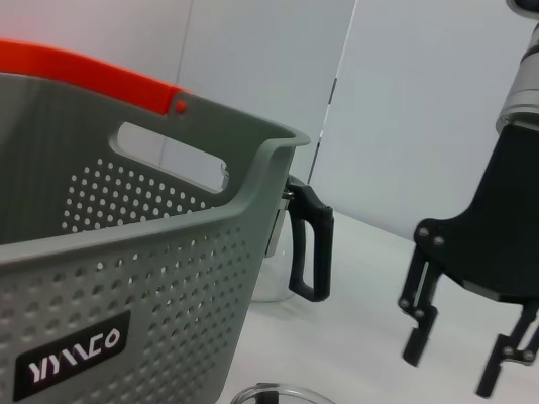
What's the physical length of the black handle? 10.9 centimetres
